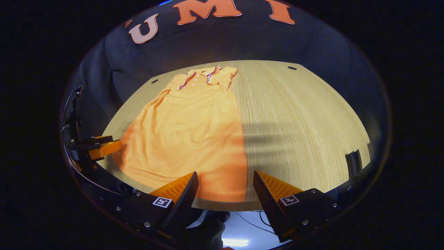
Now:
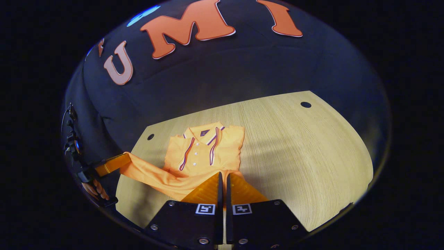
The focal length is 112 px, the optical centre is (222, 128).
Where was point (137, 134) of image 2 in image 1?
[141, 83]
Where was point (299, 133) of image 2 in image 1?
[280, 76]
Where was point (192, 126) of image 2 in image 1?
[195, 69]
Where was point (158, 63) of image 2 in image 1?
[180, 27]
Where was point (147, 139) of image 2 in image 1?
[151, 82]
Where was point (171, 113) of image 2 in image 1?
[178, 65]
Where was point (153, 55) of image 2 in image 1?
[178, 22]
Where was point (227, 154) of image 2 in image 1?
[221, 77]
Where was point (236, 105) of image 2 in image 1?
[234, 62]
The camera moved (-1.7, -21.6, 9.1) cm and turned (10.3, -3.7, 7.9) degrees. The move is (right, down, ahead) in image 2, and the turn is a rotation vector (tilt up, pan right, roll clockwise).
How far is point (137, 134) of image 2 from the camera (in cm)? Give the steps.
In image 1: (141, 83)
Lens distortion: too large to triangulate
Estimated depth: about 61.6 cm
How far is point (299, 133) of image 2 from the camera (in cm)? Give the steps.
In image 1: (280, 76)
Lens distortion: too large to triangulate
Estimated depth: about 28.7 cm
